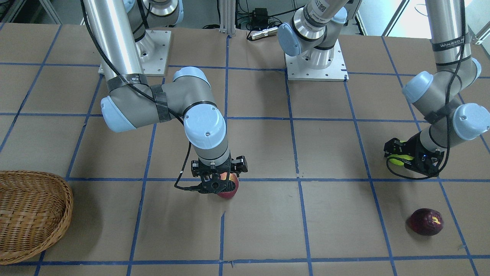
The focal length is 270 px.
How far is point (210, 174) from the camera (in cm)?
60.9
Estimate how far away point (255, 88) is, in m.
1.042
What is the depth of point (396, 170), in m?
0.905
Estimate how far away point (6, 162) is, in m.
0.841
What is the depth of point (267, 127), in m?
0.956
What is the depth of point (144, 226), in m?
0.770
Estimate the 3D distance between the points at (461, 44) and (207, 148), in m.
0.658
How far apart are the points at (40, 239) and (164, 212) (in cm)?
32.7
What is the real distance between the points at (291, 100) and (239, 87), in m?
0.211
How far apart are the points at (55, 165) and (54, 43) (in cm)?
58.4
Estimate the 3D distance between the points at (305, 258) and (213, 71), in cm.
76.0
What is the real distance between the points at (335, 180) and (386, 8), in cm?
247.7
